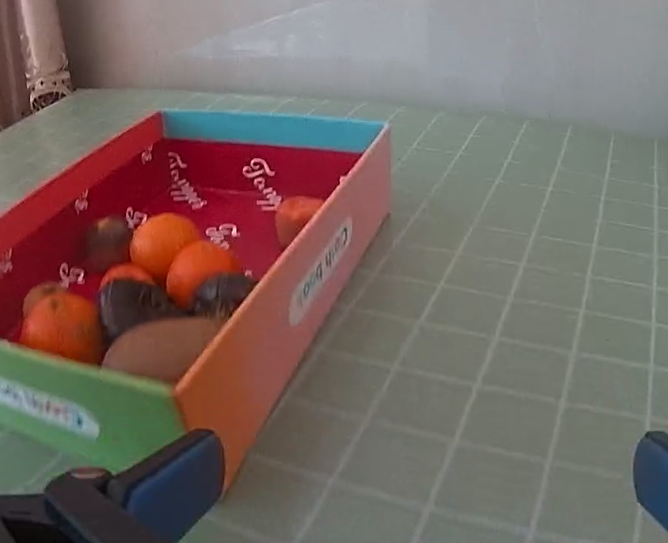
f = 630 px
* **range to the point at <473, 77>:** 22.1 inches
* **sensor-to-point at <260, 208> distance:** 16.1 inches
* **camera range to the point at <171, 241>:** 12.5 inches
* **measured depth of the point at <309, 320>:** 11.3 inches
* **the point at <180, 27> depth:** 26.8 inches
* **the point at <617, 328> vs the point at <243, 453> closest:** the point at <243, 453>
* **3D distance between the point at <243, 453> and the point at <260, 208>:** 8.1 inches
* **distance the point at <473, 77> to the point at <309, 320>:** 14.5 inches
